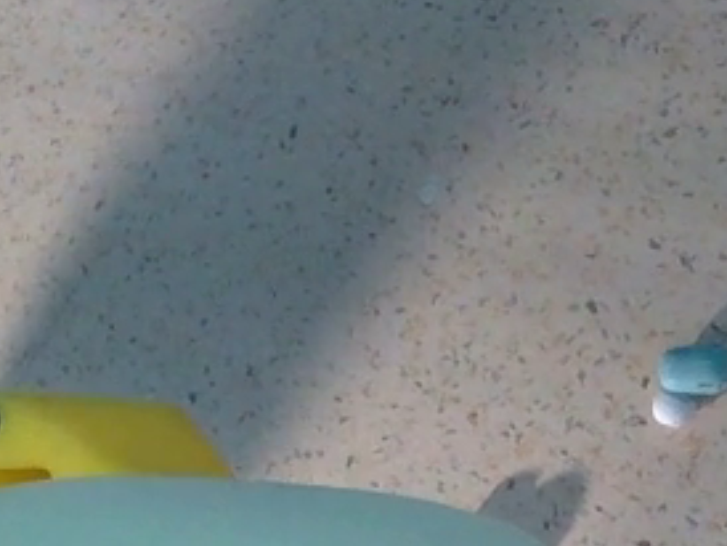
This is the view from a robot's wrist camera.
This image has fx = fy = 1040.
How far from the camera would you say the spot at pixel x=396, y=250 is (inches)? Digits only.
14.2
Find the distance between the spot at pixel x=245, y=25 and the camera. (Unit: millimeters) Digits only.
418
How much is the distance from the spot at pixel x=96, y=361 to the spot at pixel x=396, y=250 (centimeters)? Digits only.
13.7
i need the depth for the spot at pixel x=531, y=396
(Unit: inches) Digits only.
12.7
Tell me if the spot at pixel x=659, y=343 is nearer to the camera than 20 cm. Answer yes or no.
No
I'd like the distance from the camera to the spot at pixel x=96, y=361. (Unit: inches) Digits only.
16.5
